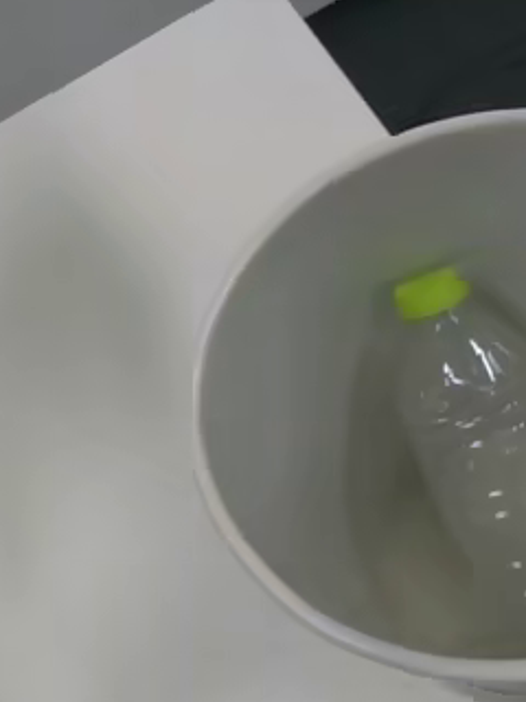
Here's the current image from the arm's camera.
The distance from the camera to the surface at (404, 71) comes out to 1.803m.
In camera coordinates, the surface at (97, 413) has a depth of 0.616m.
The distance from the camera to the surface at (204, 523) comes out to 0.545m.
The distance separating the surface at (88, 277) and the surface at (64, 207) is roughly 0.085m.
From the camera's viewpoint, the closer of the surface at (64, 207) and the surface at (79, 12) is the surface at (64, 207).
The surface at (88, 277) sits 0.691m from the camera.
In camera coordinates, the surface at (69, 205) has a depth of 0.741m.
